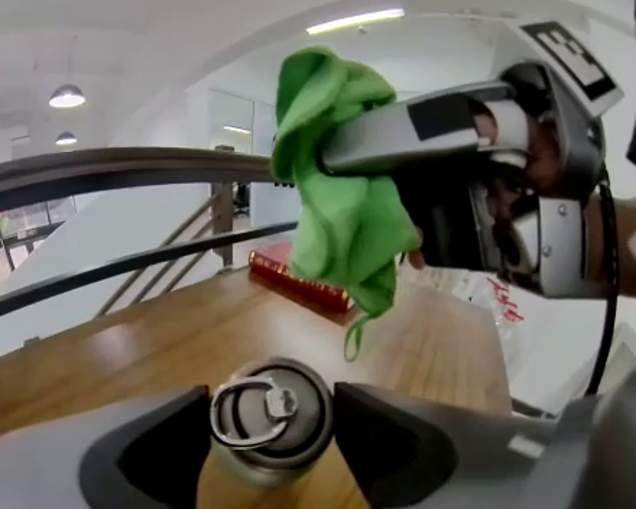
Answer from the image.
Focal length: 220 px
Depth estimate for the silver drink can at [268, 421], please. Report lengths in cm.
8.4
Is the spot at [182, 210] less than 90 centimetres out from the lens? (yes/no)
no
Guess how far the spot at [99, 151] is from the lens. Report lengths in cm.
24.3
Let me know the depth of the cloth at [343, 190]. Report lengths in cm.
10.7
what is distance of the spot at [252, 411] to the camera
Report lengths in cm.
8.5
